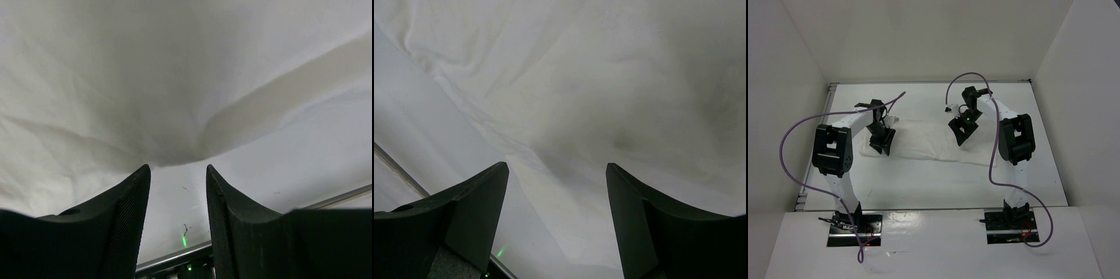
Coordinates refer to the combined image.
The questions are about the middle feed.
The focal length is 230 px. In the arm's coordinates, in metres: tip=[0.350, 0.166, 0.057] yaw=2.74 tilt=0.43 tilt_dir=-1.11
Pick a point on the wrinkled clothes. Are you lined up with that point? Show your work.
Wrinkled clothes: pixel (606, 87)
Where the gripper would land: (574, 135)
Offset right in the image: about 0.022 m
Offset up in the image: about 0.043 m
Image right, in the arm's axes = (cos(yaw), sin(yaw)) = (cos(2.74), sin(2.74)) = (-0.920, 0.391)
Image up, in the arm's axes = (-sin(yaw), cos(yaw)) = (-0.391, -0.920)
Move = offset right * image right + offset up * image up = 0.022 * (-0.920, 0.391) + 0.043 * (-0.391, -0.920) = (-0.037, -0.031) m
Goal = tip + move = (0.350, 0.166) + (-0.037, -0.031) = (0.313, 0.135) m
Distance to move = sqrt((-0.037)^2 + (-0.031)^2) = 0.048 m
Lined up (within 0.02 m)? 0.048 >= 0.02, so no
